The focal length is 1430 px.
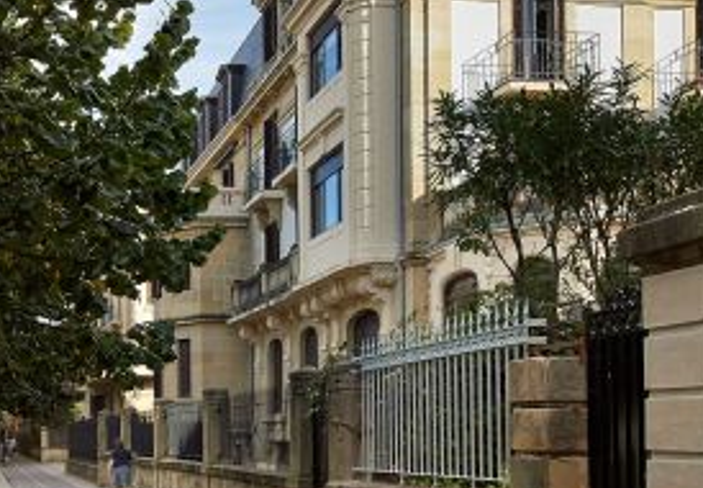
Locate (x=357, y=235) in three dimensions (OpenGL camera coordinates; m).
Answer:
(0.12, 0.18, -29.28)

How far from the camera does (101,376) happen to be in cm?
1326

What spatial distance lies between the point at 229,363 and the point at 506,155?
32.7m

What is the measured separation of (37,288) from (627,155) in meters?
7.33

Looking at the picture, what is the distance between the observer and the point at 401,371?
1491 cm

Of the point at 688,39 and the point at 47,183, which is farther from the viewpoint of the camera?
the point at 688,39

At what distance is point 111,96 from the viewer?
892 cm

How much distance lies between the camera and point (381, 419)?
15.7 metres

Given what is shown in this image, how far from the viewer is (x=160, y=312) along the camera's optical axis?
52.8 meters

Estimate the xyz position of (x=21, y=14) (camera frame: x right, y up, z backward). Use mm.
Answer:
(-1989, 1385, -8557)

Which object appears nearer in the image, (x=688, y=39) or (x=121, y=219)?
(x=121, y=219)

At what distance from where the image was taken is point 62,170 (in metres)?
7.97

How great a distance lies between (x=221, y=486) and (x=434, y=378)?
41.2 ft

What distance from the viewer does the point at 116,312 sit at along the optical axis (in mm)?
72496

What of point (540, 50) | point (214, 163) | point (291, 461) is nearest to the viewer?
point (291, 461)

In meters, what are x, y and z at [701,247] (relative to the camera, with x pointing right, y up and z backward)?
(1.95, -0.02, -8.10)

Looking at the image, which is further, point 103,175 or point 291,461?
point 291,461

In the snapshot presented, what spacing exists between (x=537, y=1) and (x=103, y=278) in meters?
20.9

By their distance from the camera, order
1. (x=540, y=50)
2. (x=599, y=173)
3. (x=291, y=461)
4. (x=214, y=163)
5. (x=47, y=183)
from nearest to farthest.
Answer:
(x=47, y=183) → (x=599, y=173) → (x=291, y=461) → (x=540, y=50) → (x=214, y=163)

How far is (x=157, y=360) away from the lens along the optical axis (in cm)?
1206

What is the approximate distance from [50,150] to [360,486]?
891 centimetres

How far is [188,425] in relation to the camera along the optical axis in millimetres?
31226

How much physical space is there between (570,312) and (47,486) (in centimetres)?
3630
